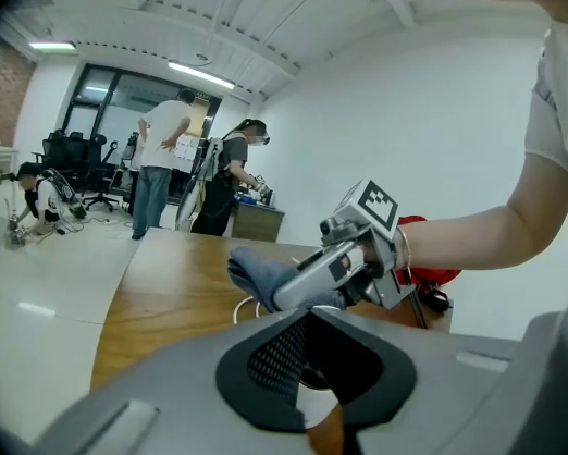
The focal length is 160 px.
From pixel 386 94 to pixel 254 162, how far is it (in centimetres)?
219.6

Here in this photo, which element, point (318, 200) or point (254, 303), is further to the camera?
point (318, 200)

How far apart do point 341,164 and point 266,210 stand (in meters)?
0.788

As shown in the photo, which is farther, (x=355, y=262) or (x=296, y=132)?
(x=296, y=132)

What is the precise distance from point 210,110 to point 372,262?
4.361 m

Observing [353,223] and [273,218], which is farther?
[273,218]

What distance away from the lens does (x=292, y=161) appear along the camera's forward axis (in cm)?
173.6

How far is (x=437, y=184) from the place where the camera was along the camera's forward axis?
618mm

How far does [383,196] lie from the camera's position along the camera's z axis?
180 mm

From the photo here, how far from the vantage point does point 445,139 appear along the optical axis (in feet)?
1.893

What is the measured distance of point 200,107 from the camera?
303.4 cm

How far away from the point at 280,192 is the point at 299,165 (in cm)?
37.6

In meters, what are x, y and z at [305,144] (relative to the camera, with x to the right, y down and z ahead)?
(0.207, -0.870, 1.598)

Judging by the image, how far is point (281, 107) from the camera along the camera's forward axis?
2252mm

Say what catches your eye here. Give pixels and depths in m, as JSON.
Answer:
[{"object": "cloth", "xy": [260, 273], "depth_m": 0.161}]

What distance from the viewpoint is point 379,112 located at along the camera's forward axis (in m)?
0.931

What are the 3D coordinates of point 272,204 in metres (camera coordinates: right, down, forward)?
(-0.136, -0.277, 1.934)

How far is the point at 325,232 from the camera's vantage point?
0.728 feet
